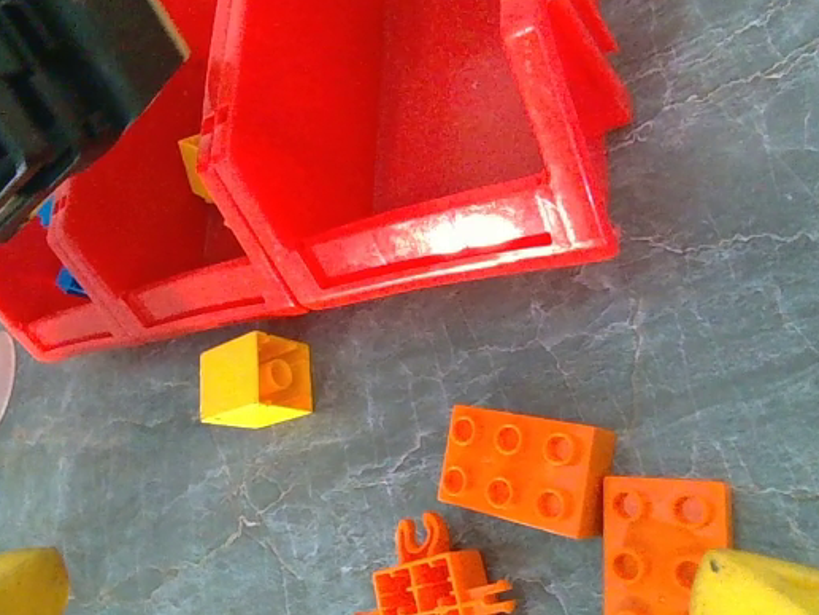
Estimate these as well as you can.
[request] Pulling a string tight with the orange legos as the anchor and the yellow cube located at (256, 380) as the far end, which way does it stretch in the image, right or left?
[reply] Left.
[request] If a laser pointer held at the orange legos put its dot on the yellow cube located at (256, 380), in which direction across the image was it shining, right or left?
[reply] Left.
